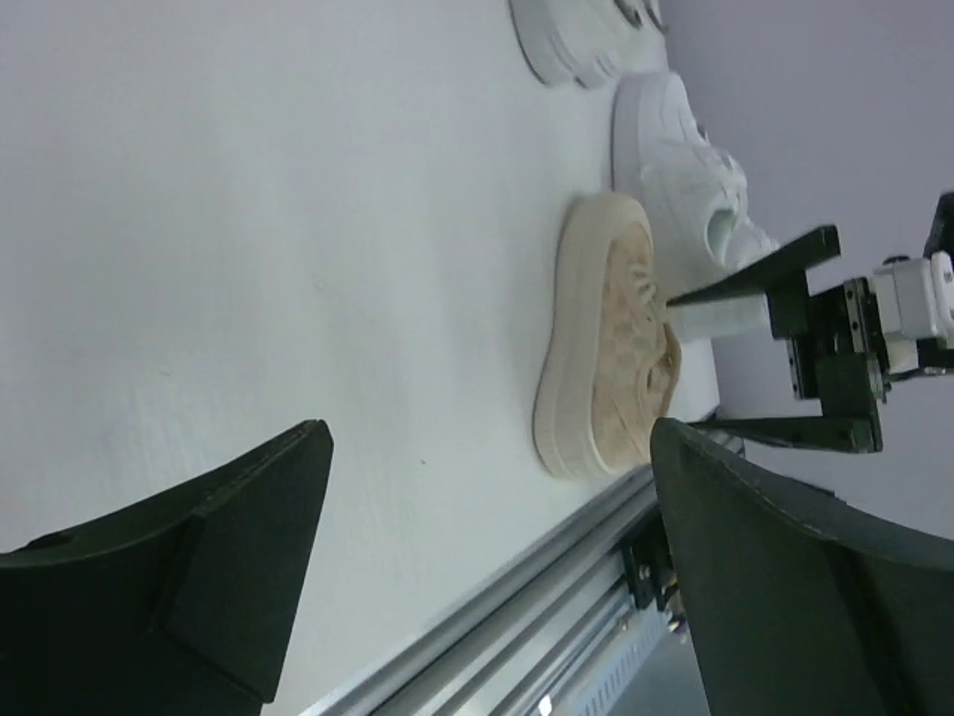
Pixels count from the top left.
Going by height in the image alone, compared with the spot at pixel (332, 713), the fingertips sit higher.
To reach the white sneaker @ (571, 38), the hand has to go right.
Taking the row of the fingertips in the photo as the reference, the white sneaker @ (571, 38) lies above it.
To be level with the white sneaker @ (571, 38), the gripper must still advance 409 millimetres.
